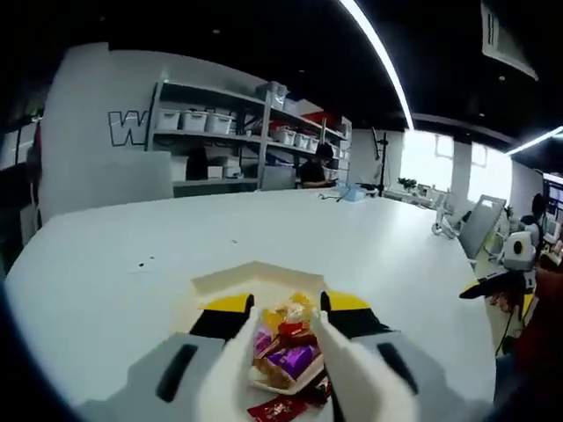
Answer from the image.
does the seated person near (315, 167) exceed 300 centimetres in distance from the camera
no
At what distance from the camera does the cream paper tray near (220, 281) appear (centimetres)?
24.6 centimetres
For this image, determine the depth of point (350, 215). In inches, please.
31.4 inches
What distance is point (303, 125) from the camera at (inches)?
125.8 inches
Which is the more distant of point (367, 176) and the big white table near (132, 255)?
point (367, 176)
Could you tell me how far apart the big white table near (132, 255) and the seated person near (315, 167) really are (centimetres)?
212.8 centimetres
